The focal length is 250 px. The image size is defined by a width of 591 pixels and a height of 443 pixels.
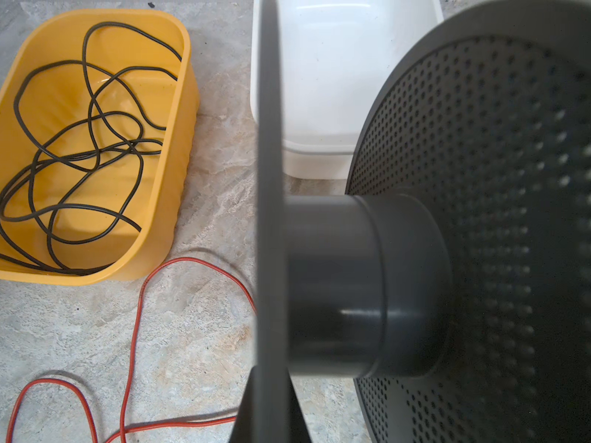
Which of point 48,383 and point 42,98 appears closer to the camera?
point 48,383

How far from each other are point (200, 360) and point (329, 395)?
111 millimetres

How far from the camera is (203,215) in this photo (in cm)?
24.1

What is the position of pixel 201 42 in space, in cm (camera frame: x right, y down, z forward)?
(-12.0, -20.8, 31.4)

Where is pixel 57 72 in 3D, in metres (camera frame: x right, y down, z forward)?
(-0.247, -0.146, 0.245)

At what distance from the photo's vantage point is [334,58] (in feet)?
1.001

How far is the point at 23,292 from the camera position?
20.9 centimetres

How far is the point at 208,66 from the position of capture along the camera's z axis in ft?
0.989

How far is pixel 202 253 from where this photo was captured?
22.9 centimetres

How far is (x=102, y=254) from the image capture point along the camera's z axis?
21.8cm

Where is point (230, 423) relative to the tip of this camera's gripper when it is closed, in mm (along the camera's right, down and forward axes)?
(-42, 96, 97)

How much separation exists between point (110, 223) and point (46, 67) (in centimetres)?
16.0

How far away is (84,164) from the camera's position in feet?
0.813

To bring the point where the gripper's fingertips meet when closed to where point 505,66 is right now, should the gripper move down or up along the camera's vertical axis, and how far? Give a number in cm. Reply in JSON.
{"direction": "up", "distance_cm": 9.5}

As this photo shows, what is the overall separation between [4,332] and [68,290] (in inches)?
2.57

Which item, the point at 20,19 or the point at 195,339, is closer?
the point at 195,339

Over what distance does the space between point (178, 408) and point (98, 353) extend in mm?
86

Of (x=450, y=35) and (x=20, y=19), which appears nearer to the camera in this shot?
(x=450, y=35)

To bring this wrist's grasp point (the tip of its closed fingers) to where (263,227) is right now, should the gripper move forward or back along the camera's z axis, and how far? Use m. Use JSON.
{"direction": "back", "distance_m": 0.035}

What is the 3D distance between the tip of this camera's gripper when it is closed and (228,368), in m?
0.133

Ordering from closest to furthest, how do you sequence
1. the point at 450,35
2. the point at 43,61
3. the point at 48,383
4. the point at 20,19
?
the point at 450,35, the point at 48,383, the point at 43,61, the point at 20,19

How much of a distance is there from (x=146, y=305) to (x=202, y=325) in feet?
0.185

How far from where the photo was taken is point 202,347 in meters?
0.204

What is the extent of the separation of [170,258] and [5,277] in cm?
11.1

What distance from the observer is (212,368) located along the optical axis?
199 mm

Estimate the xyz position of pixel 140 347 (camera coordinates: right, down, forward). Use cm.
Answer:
(-13.7, 10.4, 20.1)

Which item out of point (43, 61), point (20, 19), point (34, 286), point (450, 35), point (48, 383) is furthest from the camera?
point (20, 19)
